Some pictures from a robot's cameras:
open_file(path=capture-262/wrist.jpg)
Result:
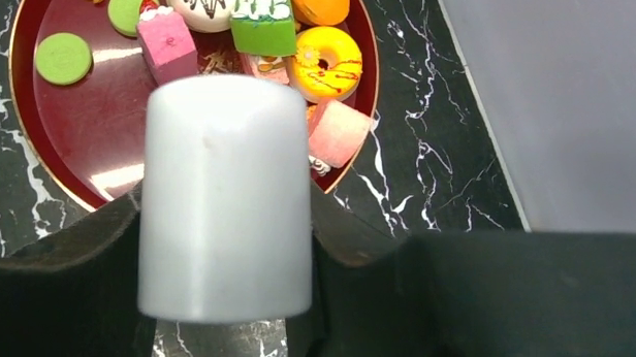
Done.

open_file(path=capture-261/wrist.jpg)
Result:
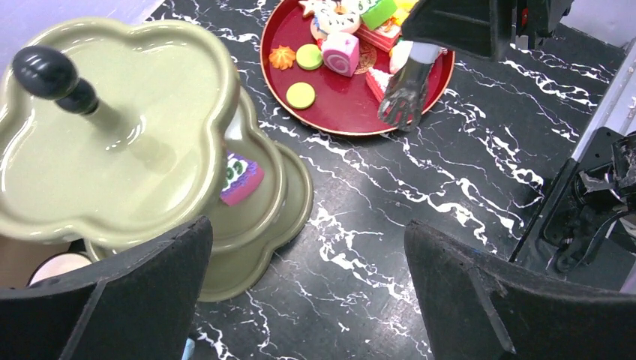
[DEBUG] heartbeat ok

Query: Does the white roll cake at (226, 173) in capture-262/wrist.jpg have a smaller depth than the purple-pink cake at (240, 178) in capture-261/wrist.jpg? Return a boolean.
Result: true
